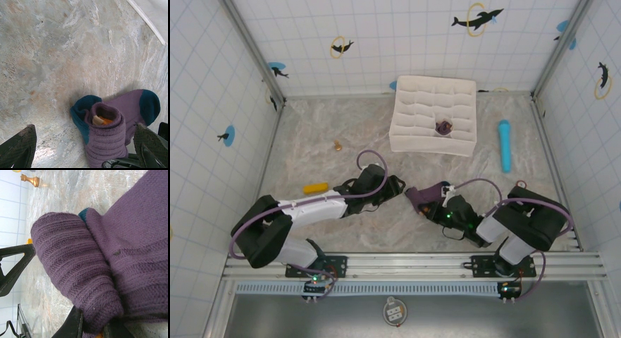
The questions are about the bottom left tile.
does the point at (124, 254) sit closer to the lens than the point at (114, 188) does yes
From where this photo was taken, how far away is the point at (74, 250) (inches)? around 3 inches
Along the viewing direction, how far away is the roll near (75, 271) (inches)? around 3 inches
Need depth of the point at (41, 213) from the camera. (in inches) around 13 inches
How far does the camera sit from the point at (75, 208) (inches)? around 7 inches
I want to know how far the point at (16, 190) is from the camera. (in inches) around 27 inches
How far is the point at (114, 188) away from the roll near (75, 271) (inches)? around 3 inches
camera to the point at (91, 261) distance pls
(in inches) around 3 inches
